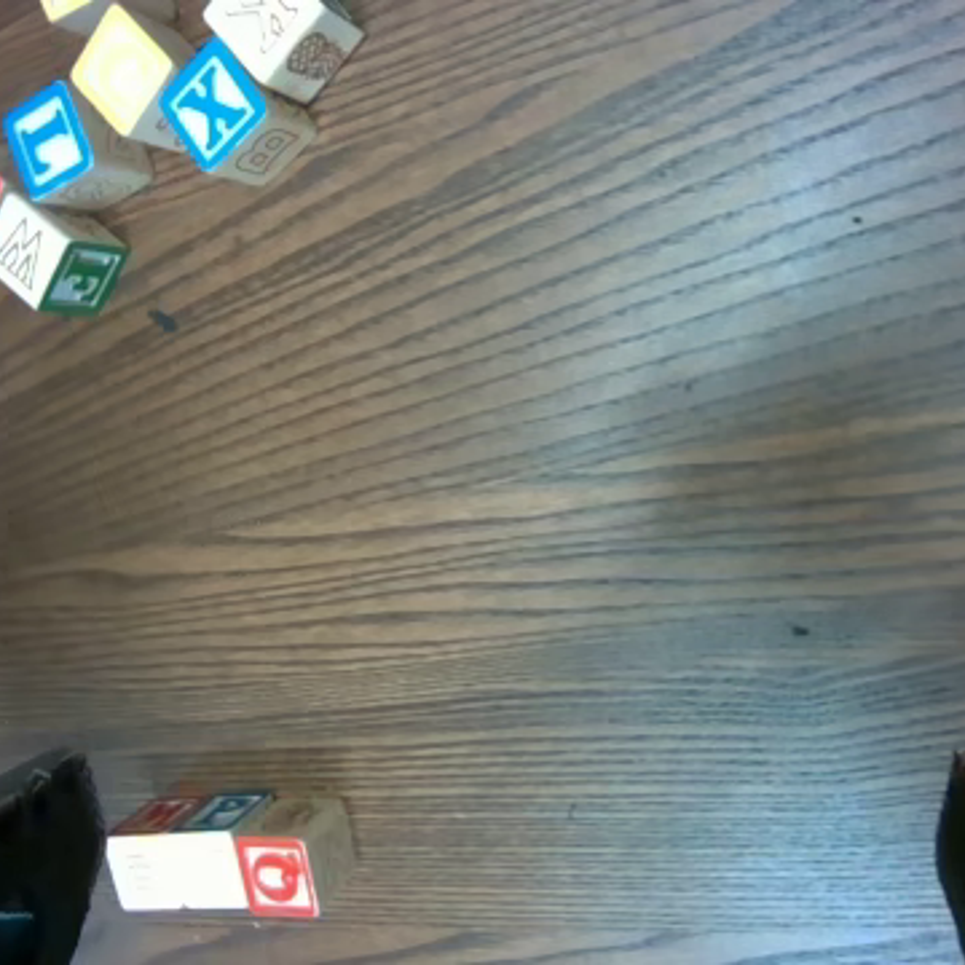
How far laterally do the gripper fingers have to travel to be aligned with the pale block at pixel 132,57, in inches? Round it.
Measured sideways from the fingers, the position of the pale block at pixel 132,57 is 5 in left.
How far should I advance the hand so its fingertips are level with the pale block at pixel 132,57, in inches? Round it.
The pale block at pixel 132,57 lies ahead of the gripper tips, along the gripper axis, by 9 in.
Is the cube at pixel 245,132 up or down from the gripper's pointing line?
For pointing at the cube at pixel 245,132, the required vertical shift in the end effector's frame is up.
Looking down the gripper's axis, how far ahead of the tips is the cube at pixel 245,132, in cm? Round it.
Counting only the direction the gripper points, the cube at pixel 245,132 is ahead of the jaw tips by 21 cm.
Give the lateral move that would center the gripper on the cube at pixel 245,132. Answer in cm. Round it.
The left-right offset of the cube at pixel 245,132 with respect to the end effector is 8 cm left.
